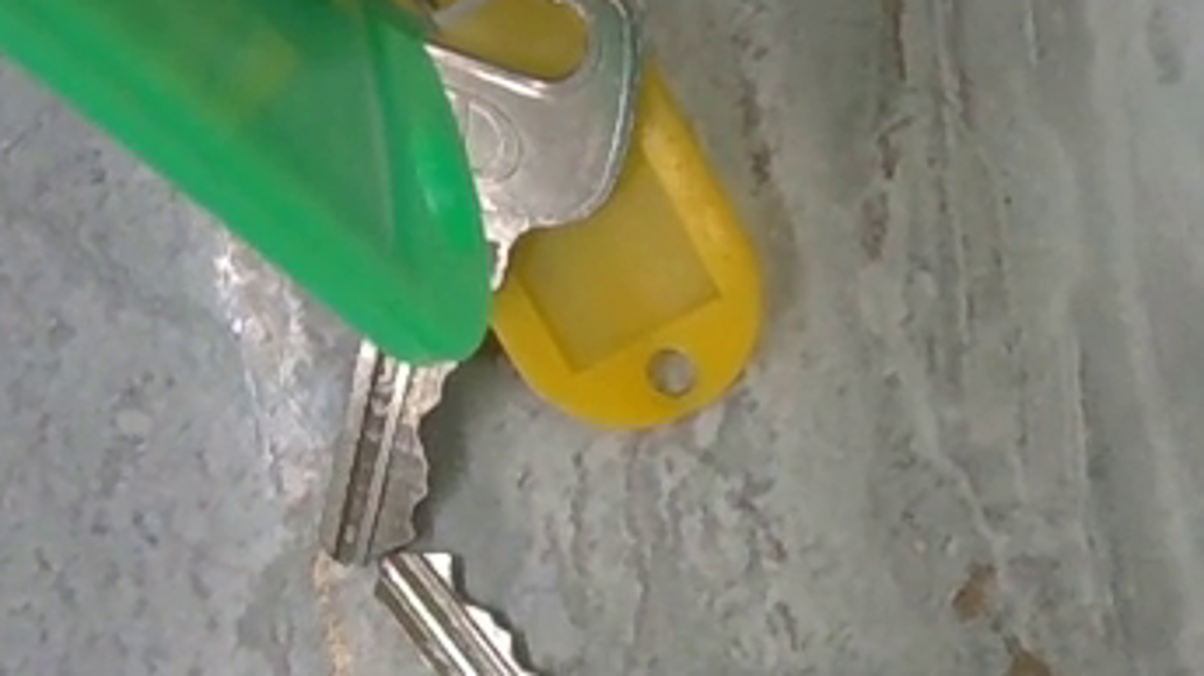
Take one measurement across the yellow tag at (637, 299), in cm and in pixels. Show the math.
Real span ≈ 2.2 cm
Endpoints: (557, 403), (722, 190)
Apparent span = √((722 - 557)² + (403 - 190)²) = 269 px
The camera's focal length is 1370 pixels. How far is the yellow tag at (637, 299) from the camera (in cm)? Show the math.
Distance = focal length × real span / apparent span = 1370 × 2.2 / 269 = 11.2 cm
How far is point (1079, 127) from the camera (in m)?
0.112
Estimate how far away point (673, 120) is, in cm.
10.6
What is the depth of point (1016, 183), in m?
0.112
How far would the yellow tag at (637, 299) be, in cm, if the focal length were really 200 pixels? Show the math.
Distance = focal length × real span / apparent span = 200 × 2.2 / 269 = 1.6 cm
